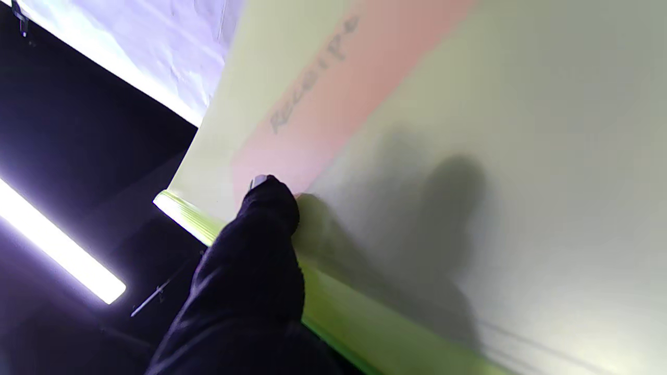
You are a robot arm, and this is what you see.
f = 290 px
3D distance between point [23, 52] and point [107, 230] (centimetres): 193
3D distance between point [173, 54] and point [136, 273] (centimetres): 177
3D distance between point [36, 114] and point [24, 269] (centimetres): 139
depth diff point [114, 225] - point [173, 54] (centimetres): 130
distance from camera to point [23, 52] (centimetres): 242
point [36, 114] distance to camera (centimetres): 228
